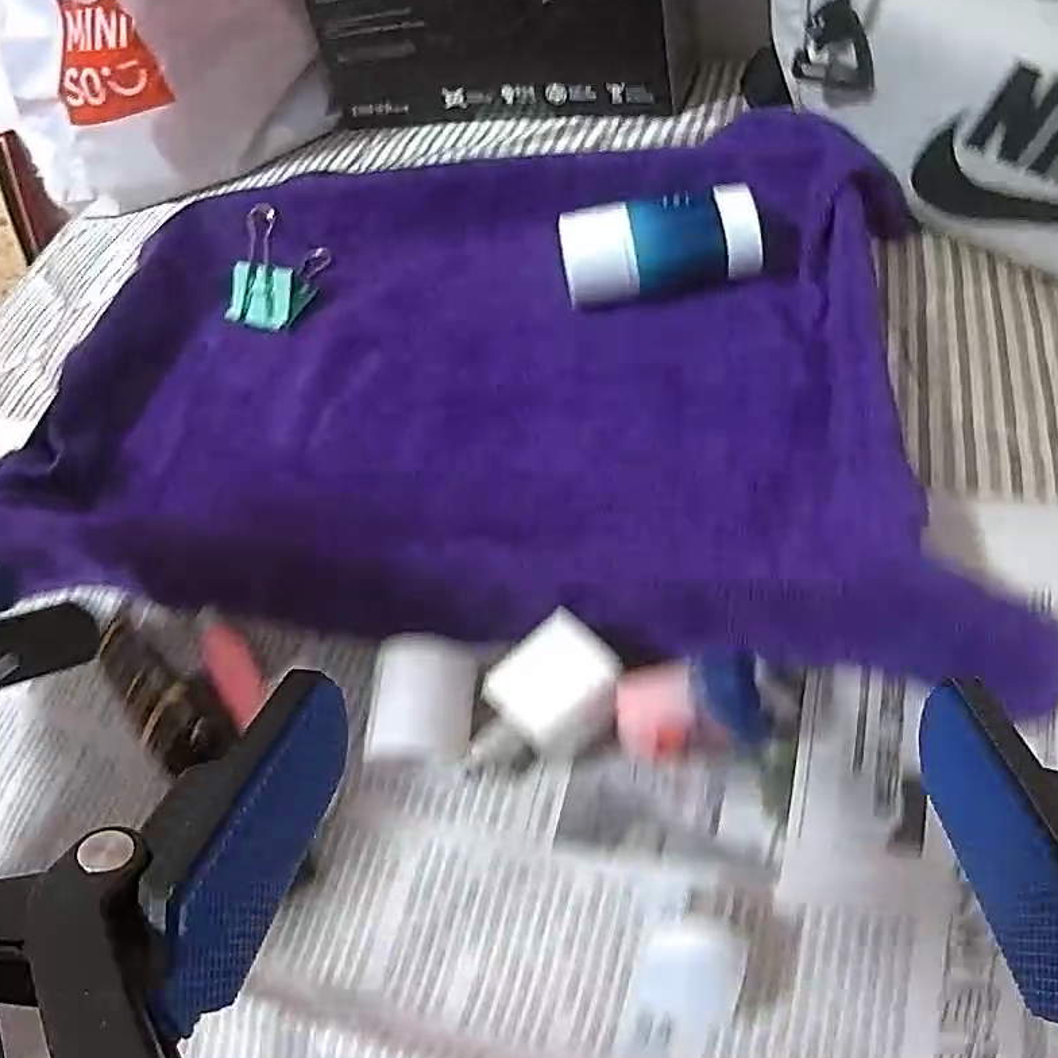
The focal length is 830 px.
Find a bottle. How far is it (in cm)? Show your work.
Location: (660, 242)
Opposite edges: (562, 264), (768, 230)
Size in the image = sqrt((768 - 562)**2 + (264 - 230)**2) = 209 px
Physical size ~ 7.9 cm
Depth = focal length * physical size / size in the image = 830 * 7.9 / 209 = 31.4 cm
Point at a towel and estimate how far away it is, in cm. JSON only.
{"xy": [481, 433], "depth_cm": 29.2}
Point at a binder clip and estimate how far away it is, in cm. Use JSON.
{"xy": [266, 289], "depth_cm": 34.4}
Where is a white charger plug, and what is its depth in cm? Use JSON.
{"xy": [552, 672], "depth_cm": 20.8}
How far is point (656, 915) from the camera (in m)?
0.19
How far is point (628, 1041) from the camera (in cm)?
16.4
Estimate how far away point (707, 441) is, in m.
0.28
